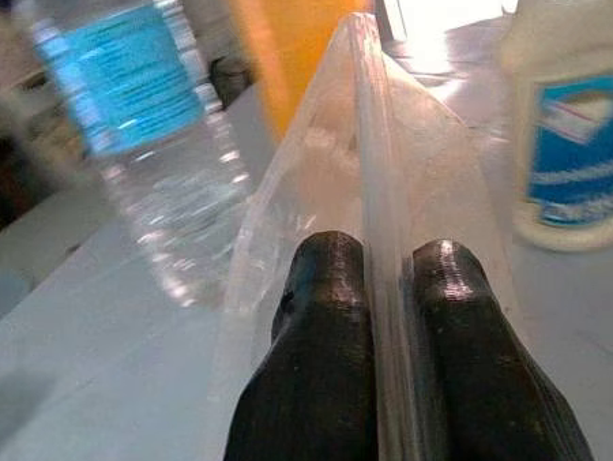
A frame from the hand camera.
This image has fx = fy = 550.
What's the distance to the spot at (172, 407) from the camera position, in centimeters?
About 22.6 cm from the camera.
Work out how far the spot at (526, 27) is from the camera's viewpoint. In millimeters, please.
184 mm, roughly.
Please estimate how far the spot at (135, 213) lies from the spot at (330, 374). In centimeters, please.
It's about 21.4 cm.
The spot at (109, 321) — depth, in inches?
About 11.8 in.
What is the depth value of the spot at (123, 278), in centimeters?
It's 33.8 cm away.
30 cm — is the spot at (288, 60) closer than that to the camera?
yes
